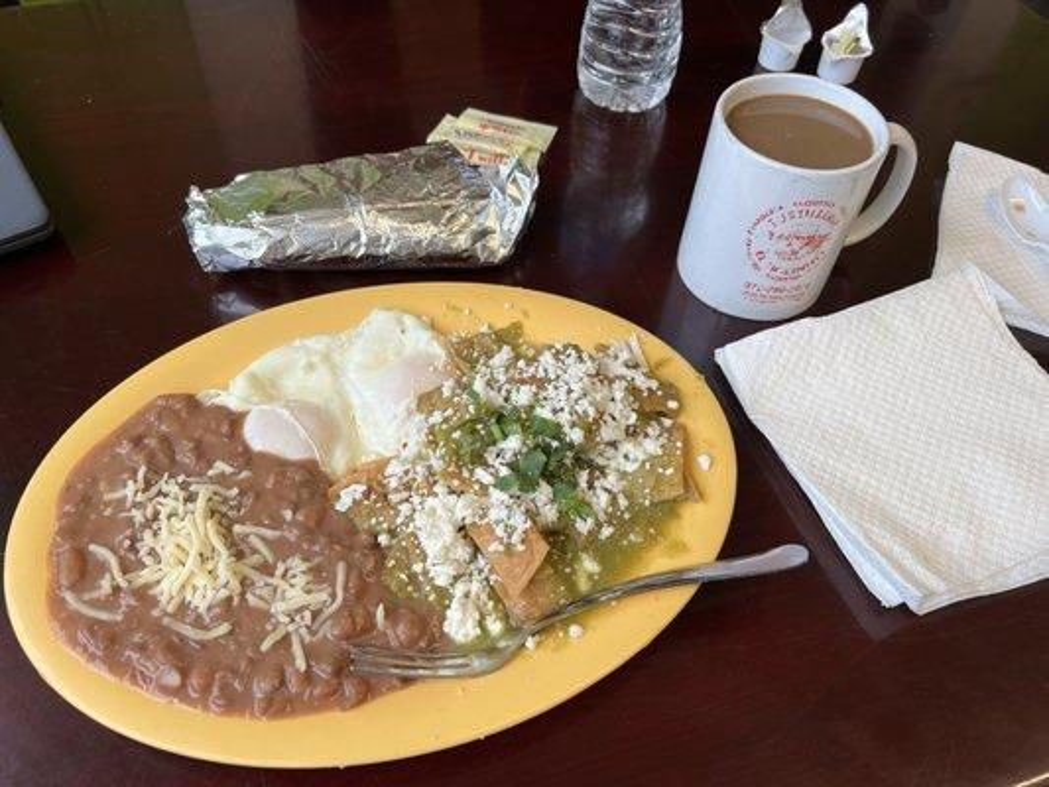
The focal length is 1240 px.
distance from the tortilla chip at [510, 555] to the white coffee mug at [782, 207] is roughly 19.1 centimeters
The distance between the camera and the refried beans at [219, 569] comes out to 47.4 centimeters.
The camera depth at the tortilla chip at [510, 555] is 47.9 centimeters.
From the viewpoint of this photo, the white coffee mug at [782, 207] is 53.0 centimeters away.
Seen from the camera, the aluminum foil wrap at [363, 213] lies at a depth of 58.8 centimeters.
Comparing point [1008, 124] and the fried egg at [339, 390], the more distant object is point [1008, 124].
Taking depth into account, point [1008, 124] and the refried beans at [219, 569] are 52.9 centimeters apart.
Checking point [433, 522] against point [981, 217], the farther from the camera turns out to be point [981, 217].
